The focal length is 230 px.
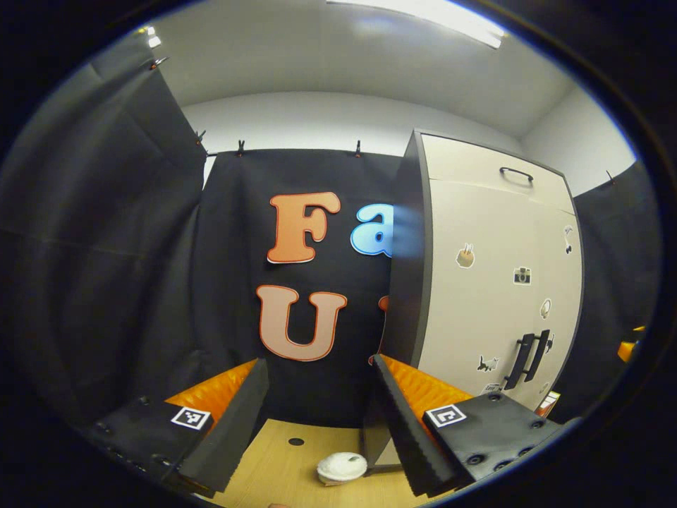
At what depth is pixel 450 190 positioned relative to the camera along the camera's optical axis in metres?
0.410

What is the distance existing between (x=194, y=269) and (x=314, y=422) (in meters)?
0.844

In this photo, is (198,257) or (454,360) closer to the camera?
(454,360)

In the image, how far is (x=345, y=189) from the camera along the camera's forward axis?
898 mm

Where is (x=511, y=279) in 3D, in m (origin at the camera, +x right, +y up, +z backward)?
(0.362, -0.057, -0.364)

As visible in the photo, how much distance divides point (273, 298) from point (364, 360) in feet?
1.376

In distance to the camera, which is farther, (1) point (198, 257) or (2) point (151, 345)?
(1) point (198, 257)

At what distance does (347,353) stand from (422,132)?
0.817 m

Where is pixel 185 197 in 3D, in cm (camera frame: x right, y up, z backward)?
(-56.5, 24.2, -67.4)

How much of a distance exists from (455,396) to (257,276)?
0.795 meters

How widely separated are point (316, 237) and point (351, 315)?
1.134ft

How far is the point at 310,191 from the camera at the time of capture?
88.6cm

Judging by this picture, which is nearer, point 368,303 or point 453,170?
point 453,170

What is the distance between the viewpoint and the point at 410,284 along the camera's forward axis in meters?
0.460

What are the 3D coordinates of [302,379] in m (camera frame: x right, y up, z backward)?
(-0.125, -0.534, -0.713)

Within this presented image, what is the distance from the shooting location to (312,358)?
0.726 m

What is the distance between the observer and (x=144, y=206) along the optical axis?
1.553 feet

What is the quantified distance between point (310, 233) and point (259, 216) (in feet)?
0.730

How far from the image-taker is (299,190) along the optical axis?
34.81 inches

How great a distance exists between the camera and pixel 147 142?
0.412 metres

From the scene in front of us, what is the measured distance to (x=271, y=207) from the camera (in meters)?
0.848
